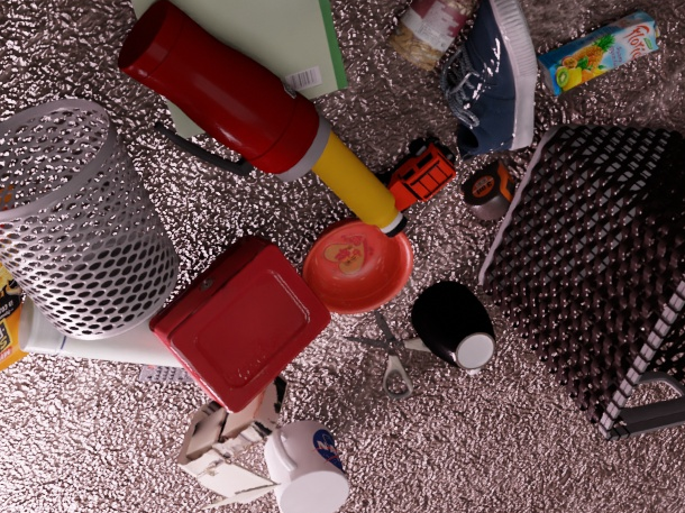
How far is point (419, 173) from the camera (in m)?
1.09
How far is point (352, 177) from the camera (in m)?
1.06
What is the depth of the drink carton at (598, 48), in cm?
109.3
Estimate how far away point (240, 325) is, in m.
1.05
